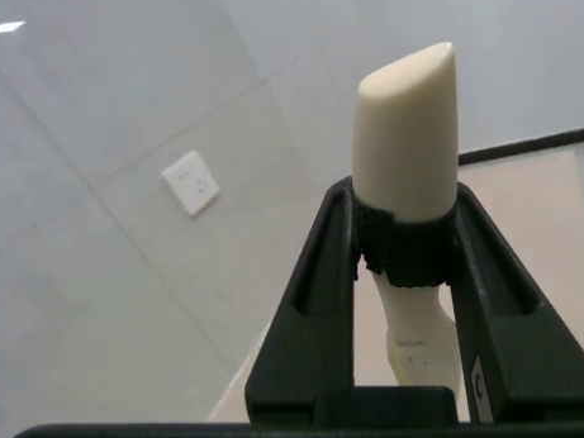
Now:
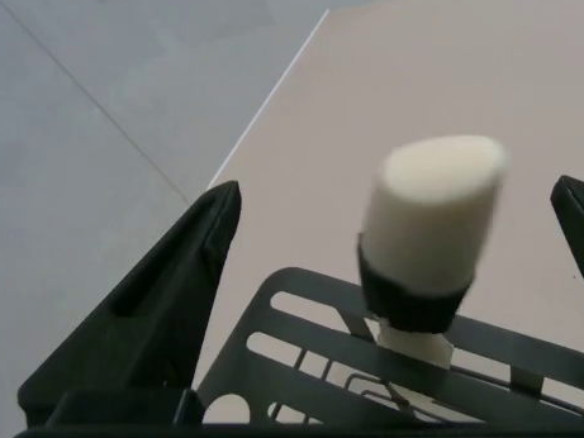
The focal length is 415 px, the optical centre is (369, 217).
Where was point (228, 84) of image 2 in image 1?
[274, 248]
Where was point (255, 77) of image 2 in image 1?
[295, 240]
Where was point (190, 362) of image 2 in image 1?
on the gripper
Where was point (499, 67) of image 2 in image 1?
hidden
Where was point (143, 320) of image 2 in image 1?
on the gripper
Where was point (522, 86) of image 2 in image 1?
hidden
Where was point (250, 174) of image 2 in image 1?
hidden
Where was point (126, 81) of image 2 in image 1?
[203, 259]
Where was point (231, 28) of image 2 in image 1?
[279, 205]
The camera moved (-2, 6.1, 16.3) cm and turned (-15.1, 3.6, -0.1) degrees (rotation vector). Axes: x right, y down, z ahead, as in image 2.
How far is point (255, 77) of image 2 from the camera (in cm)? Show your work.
Match in image 1: (295, 240)
Lens distortion: small
Without the rotation = (295, 240) rotated by (15.1, -3.6, 0.1) degrees = (266, 129)
Shift in y = 129 - 77 = 52 px
Pixels from centre = 129 - 217 = -88 px
Depth = (focal length · move down - pixels from centre · move ahead) / shift = (415 · 6.1 - (-88) · 16.3) / 52 = (2531.5 - (-1434.4)) / 52 = 3965.9 / 52 = 76.3 cm
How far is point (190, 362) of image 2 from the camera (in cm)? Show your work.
Match in image 1: it moves with the camera, so can't triangulate
Depth by eye ≈ 9.1 cm
